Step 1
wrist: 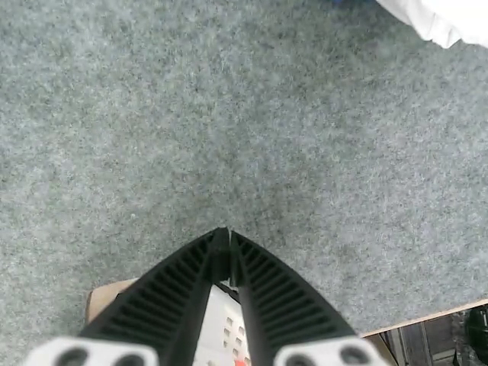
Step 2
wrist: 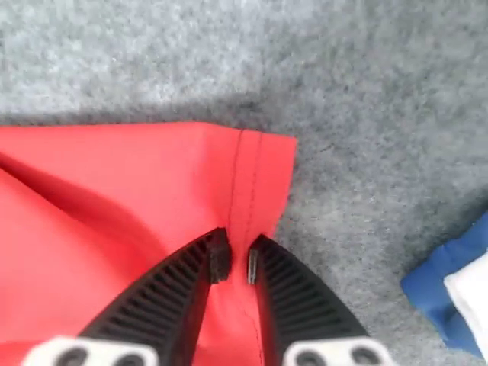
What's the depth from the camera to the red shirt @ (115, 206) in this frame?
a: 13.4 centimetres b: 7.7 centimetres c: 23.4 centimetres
a
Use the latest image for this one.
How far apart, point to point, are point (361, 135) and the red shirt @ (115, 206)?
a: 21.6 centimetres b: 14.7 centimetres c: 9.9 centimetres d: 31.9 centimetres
c
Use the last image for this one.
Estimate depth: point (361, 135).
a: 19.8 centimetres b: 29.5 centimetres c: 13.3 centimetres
c
